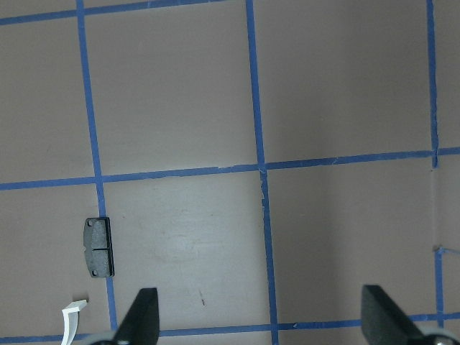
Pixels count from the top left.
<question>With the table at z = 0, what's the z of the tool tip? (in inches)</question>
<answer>12.7in</answer>
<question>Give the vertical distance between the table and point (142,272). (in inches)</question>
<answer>0.0in</answer>
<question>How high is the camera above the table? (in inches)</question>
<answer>18.8in</answer>
